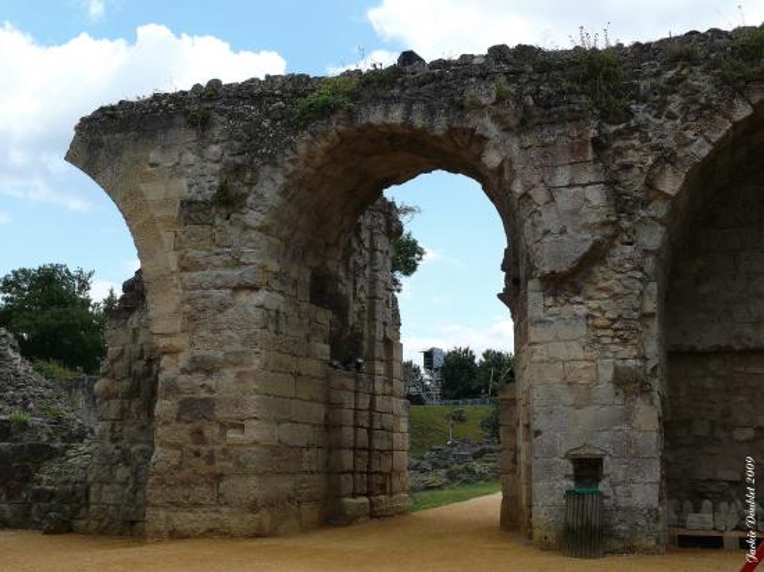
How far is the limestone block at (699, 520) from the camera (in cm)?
872.7
